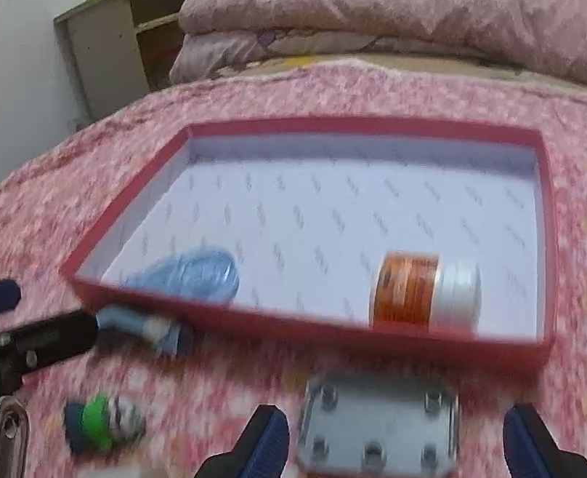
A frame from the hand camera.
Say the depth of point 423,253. about 9.5 inches
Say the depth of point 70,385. about 9.3 inches
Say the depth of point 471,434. about 6.3 inches
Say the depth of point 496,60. about 24.8 inches
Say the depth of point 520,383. about 6.7 inches
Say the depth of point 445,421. about 6.5 inches
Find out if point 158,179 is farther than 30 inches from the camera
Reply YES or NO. NO
